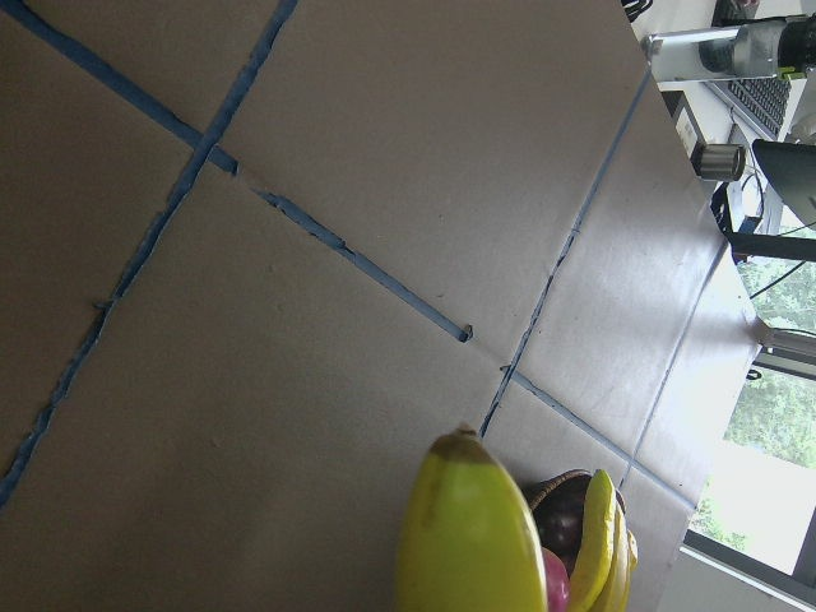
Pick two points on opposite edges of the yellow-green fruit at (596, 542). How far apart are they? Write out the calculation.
Physical size ≈ 3.5 cm
Endpoints: (582, 540), (613, 546)
Size in pixels = √((613 − 582)² + (546 − 540)²) = 32 px
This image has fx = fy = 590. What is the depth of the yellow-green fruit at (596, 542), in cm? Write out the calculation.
Depth = focal length × physical size ÷ size in pixels = 590 × 3.5 ÷ 32 = 64.5 cm
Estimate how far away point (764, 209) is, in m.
1.329
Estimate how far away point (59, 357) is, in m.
0.325
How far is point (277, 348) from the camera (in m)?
0.422
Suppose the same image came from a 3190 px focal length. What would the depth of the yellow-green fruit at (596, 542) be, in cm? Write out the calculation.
Depth = focal length × physical size ÷ size in pixels = 3190 × 3.5 ÷ 32 = 348.9 cm
